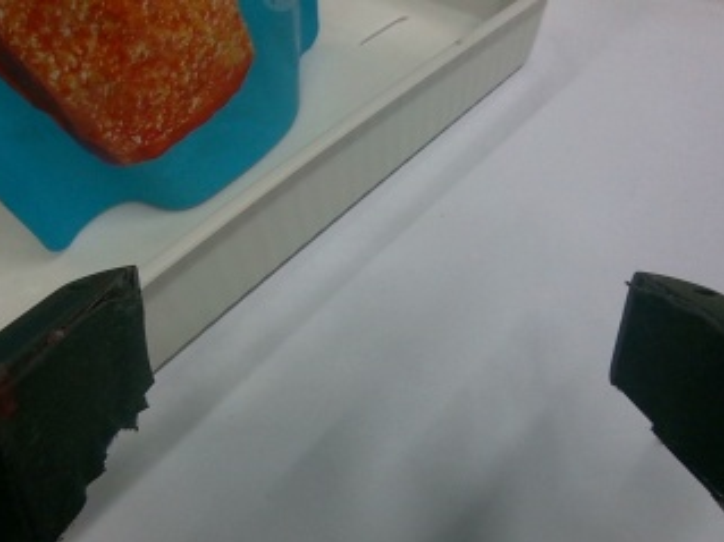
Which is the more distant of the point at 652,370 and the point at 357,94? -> The point at 357,94.
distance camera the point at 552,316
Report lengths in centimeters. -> About 15.4 centimetres.
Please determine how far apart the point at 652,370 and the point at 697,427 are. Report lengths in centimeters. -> About 1.1 centimetres.
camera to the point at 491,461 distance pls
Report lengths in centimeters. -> About 12.9 centimetres.
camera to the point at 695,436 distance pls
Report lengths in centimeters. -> About 7.8 centimetres.
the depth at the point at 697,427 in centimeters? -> About 7.7 centimetres.
